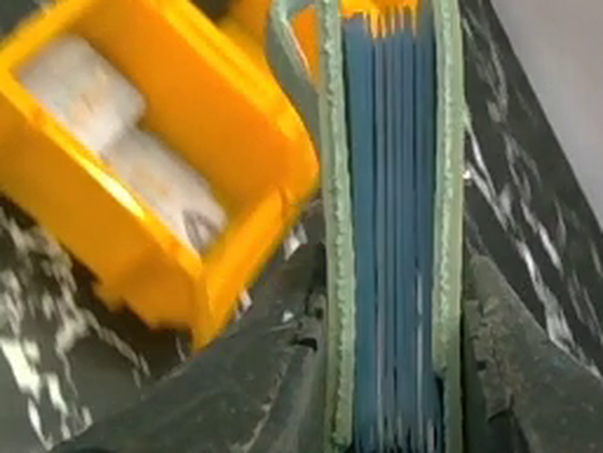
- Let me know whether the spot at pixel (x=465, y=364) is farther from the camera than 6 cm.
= yes
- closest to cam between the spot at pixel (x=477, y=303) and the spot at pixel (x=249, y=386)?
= spot at pixel (x=249, y=386)
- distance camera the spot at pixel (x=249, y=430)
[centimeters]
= 8
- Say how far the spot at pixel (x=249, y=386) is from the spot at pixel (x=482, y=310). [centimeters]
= 3
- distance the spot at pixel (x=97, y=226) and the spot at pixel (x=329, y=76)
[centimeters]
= 42
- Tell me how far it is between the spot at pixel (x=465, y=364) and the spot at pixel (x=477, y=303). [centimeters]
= 1
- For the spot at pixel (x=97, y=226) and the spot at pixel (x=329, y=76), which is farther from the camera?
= spot at pixel (x=97, y=226)
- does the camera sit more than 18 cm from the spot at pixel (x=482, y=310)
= no
